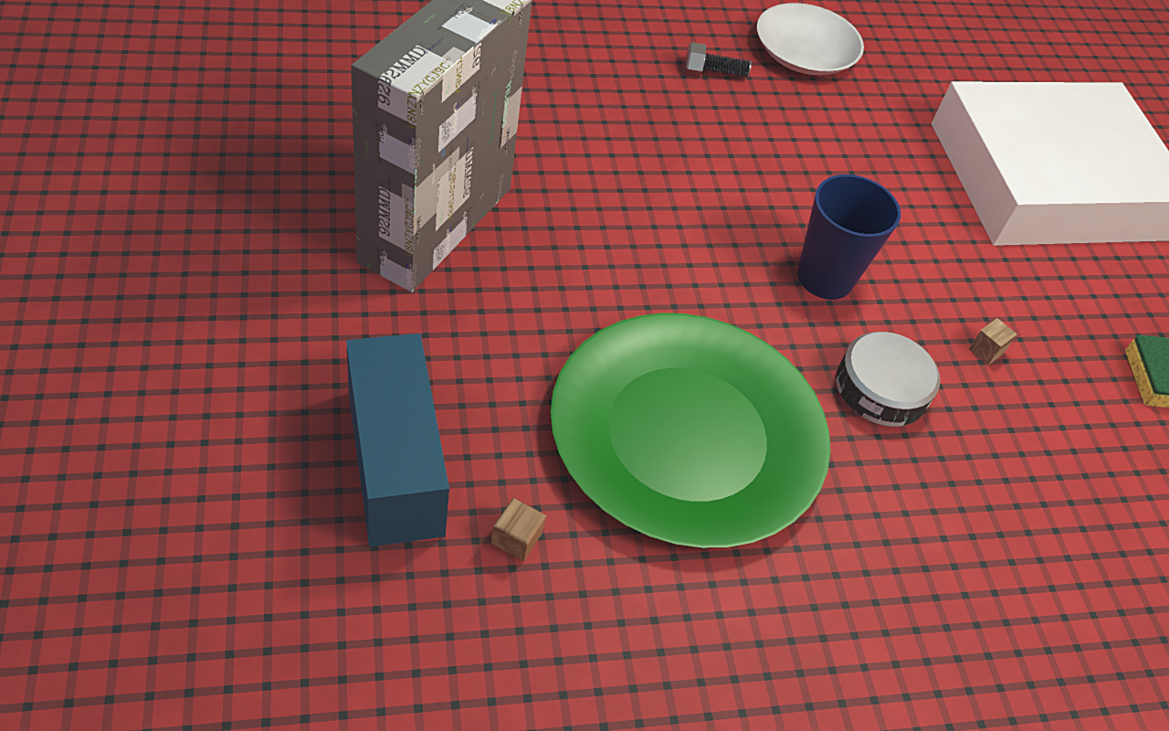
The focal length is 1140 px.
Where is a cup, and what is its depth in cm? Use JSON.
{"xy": [840, 248], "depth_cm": 101.5}
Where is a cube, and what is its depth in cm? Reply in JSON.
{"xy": [518, 529], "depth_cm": 84.9}
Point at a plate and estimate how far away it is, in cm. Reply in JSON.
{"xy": [690, 429], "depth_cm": 95.9}
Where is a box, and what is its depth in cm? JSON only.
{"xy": [435, 132], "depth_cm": 89.9}
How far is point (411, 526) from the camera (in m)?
0.846
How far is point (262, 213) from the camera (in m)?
1.048
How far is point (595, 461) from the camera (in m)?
0.917
